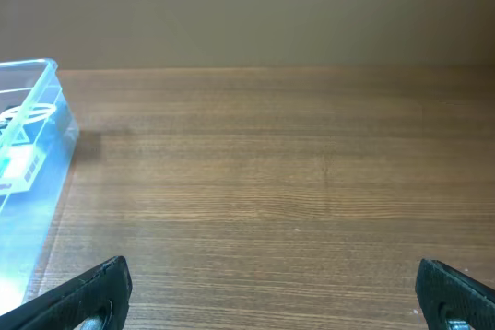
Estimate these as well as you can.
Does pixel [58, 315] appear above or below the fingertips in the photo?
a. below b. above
a. below
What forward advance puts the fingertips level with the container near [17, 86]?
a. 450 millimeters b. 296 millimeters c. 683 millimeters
b. 296 millimeters
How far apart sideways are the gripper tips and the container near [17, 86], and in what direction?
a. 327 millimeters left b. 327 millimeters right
a. 327 millimeters left
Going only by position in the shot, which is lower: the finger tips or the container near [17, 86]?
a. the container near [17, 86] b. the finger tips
b. the finger tips
